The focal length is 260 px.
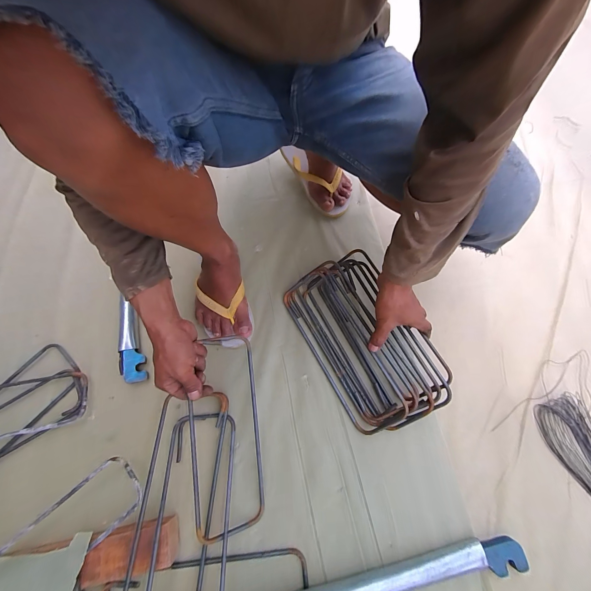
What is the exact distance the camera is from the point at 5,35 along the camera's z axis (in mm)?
129

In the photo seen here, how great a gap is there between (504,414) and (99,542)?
0.676m

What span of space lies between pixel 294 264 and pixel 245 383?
0.272m

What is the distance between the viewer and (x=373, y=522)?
415 mm

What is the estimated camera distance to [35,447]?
18.30 inches

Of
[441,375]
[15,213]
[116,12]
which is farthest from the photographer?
[15,213]

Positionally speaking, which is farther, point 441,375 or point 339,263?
point 339,263

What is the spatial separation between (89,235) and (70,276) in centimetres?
34.3

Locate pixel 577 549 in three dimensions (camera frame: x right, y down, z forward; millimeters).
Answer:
(433, 390, 404)

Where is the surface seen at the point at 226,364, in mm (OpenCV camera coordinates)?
(-130, 128, 491)

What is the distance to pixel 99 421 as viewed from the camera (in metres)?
0.485

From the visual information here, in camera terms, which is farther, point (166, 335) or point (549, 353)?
point (549, 353)

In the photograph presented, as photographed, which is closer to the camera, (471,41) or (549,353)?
(471,41)

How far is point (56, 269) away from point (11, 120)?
60.0cm

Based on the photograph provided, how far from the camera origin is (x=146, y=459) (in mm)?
451

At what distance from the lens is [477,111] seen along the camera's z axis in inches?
11.05

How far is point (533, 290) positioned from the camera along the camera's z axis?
0.573 m

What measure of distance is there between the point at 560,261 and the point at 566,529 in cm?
51.6

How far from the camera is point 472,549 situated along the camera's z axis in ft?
1.277

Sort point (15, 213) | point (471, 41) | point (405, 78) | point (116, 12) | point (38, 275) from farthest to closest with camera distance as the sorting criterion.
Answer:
point (15, 213) > point (38, 275) > point (405, 78) > point (471, 41) > point (116, 12)

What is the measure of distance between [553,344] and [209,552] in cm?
71.0

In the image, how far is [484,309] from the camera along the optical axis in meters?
0.547

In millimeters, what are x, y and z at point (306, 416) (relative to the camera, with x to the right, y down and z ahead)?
(19, 216, 470)
